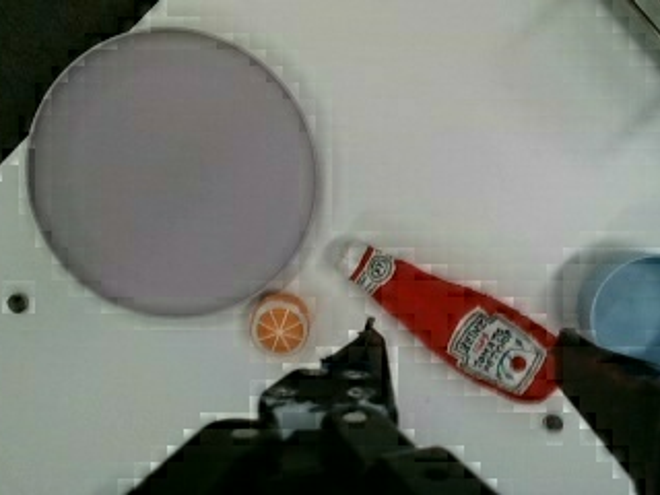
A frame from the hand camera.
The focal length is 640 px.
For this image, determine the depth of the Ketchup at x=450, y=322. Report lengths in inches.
20.9 in
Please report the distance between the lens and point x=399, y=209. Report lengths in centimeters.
56.1 cm
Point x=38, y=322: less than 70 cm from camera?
yes
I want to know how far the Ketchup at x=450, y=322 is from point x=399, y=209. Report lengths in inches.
4.3 in
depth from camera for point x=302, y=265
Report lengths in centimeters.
56.3 cm
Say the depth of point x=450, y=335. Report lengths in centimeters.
53.0 cm
